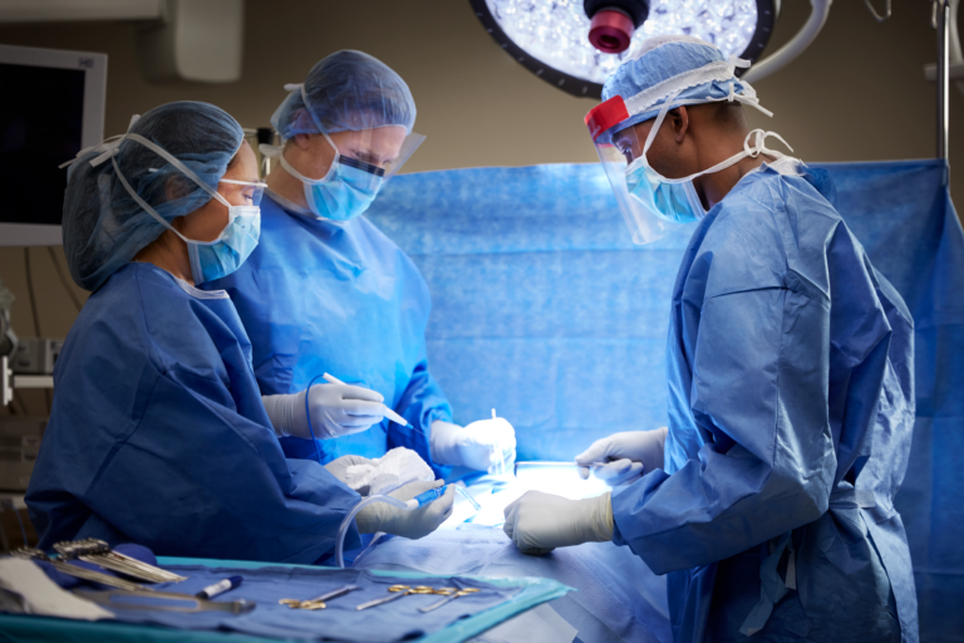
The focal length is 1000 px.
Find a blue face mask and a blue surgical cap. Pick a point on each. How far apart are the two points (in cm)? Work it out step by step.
Blue face mask: pixel (229, 236), depth ≈ 164.8 cm
Blue surgical cap: pixel (148, 177), depth ≈ 156.5 cm
Gap in the image plane ≈ 13.5 cm
Depth gap = 164.8 − 156.5 = 8.3 cm
Straight-line distance = √(gap in the image plane² + depth gap²) = √(13.5² + 8.3²) = 15.8 cm
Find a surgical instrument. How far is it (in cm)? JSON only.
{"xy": [163, 602], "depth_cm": 108.8}
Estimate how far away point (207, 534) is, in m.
1.420
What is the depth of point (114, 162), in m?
1.568
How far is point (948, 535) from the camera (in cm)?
207.7
